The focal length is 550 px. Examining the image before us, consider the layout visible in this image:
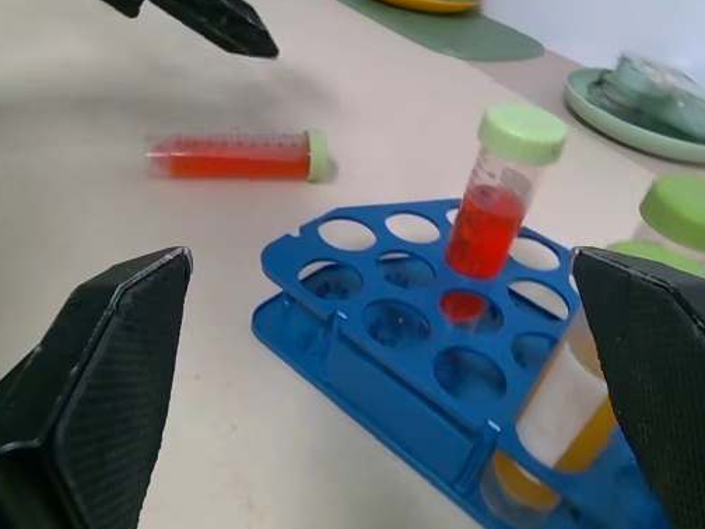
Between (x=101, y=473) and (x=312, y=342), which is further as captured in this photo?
(x=312, y=342)

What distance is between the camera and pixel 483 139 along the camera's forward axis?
0.718 ft

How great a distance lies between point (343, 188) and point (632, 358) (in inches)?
11.92

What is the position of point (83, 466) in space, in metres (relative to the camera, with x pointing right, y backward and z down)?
(-0.029, -0.060, 0.022)

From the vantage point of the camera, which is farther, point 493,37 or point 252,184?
point 493,37

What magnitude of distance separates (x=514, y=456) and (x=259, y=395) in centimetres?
10.8

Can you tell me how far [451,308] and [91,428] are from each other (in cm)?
20.3

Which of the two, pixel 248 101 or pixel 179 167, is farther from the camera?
pixel 248 101

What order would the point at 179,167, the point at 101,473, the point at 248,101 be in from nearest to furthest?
1. the point at 101,473
2. the point at 179,167
3. the point at 248,101

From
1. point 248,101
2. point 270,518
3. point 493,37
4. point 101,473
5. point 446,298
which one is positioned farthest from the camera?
point 493,37

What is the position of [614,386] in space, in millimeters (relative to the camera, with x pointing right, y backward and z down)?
(41, -89, 19)

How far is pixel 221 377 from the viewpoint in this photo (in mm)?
245

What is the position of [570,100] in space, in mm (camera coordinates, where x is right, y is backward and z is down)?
(216, -545, -164)

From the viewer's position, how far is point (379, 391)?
8.64 inches

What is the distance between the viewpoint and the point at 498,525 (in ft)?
0.693

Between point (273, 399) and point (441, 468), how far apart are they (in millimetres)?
76

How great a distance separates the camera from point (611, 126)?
1.664ft

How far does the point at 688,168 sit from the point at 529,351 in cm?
38.2

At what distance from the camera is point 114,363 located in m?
0.067

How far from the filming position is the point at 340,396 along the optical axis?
0.239m

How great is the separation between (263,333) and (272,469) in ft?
0.213

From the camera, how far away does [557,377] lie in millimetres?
170

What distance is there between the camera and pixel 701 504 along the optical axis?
0.228 ft
